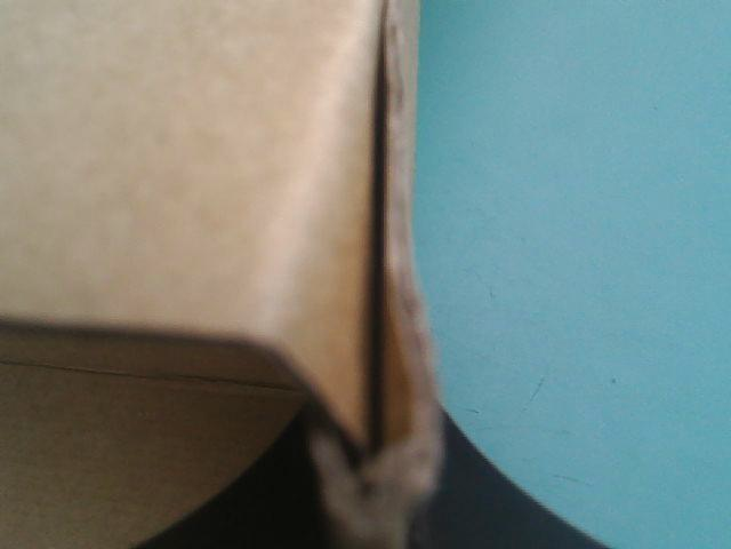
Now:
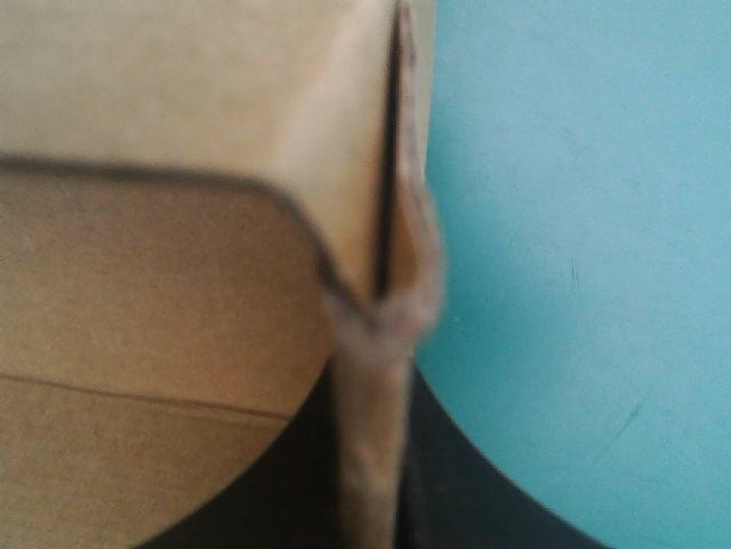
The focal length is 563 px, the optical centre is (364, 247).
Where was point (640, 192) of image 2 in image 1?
[522, 255]
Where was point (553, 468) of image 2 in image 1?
[487, 439]
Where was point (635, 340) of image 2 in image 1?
[530, 345]
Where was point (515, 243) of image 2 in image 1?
[451, 286]
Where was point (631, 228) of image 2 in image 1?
[519, 276]
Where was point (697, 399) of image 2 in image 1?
[574, 383]
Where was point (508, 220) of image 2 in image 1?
[446, 272]
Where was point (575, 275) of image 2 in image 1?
[489, 305]
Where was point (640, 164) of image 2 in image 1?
[520, 239]
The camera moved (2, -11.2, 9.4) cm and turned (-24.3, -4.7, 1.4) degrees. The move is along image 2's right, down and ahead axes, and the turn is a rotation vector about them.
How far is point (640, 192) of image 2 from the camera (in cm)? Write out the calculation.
Same point in image 1: (522, 255)
Lens distortion: small
With the camera's turn undone = (522, 255) rotated by (24.3, 4.7, -1.4) degrees = (588, -7)
Shift in y = -7 − 192 = -199 px
Pixels from centre = -7 − 247 = -254 px
Depth = (focal length × move down − pixels from centre × move ahead) ÷ shift = (563 × (-11.2) − (-254) × 9.4) ÷ (-199) = (-6305.6 − (-2387.6)) ÷ (-199) = -3918 ÷ (-199) = 19.7 cm
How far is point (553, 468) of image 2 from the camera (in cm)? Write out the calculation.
Same point in image 1: (487, 439)
Lens distortion: small
With the camera's turn undone = (487, 439) rotated by (24.3, 4.7, -1.4) degrees = (531, 191)
Shift in y = 191 − 468 = -277 px
Pixels from centre = 191 − 247 = -56 px
Depth = (focal length × move down − pixels from centre × move ahead) ÷ shift = (563 × (-11.2) − (-56) × 9.4) ÷ (-277) = (-6305.6 − (-526.4)) ÷ (-277) = -5779.2 ÷ (-277) = 20.9 cm
